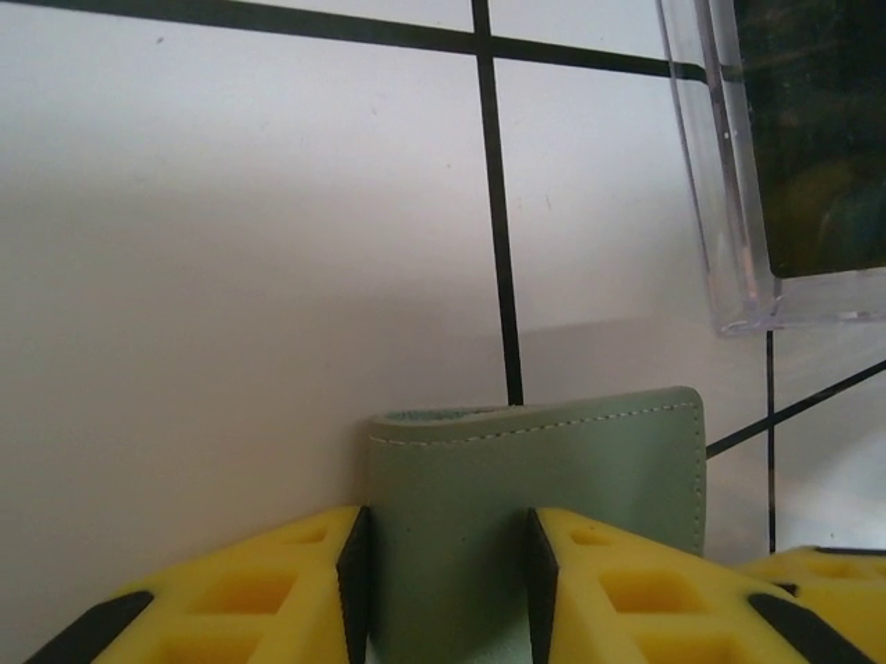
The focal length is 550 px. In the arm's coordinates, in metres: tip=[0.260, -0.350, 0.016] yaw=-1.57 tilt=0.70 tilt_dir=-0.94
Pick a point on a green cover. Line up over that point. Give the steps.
Green cover: pixel (457, 476)
Going straight down, the gripper lands at: (448, 534)
Offset right in the image ≈ -0.002 m
Offset up in the image ≈ 0.012 m
Image right, in the arm's axes = (cos(yaw), sin(yaw)) = (cos(-1.57), sin(-1.57)) = (0.001, -1.000)
Image up, in the arm's axes = (-sin(yaw), cos(yaw)) = (1.000, 0.001)
Move = offset right × image right + offset up × image up = -0.002 × (0.001, -1.000) + 0.012 × (1.000, 0.001) = (0.012, 0.002) m
New position = tip + move = (0.260, -0.350) + (0.012, 0.002) = (0.272, -0.348) m
Length of the move = √(0.012² + 0.002²) = 0.012 m
Lined up before the move (within 0.02 m)? 0.012 < 0.02, so yes
